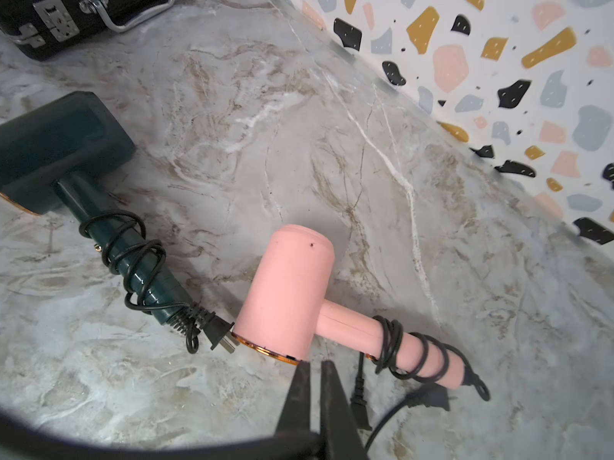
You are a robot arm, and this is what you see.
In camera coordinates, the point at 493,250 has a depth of 359 mm.
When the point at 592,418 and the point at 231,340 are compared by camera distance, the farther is the point at 592,418.
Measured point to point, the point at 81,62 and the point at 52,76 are 36 mm apart.
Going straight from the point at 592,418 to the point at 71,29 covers 796 mm.
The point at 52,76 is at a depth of 335 mm.
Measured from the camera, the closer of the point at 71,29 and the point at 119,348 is the point at 119,348.
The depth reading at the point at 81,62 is 346 mm.
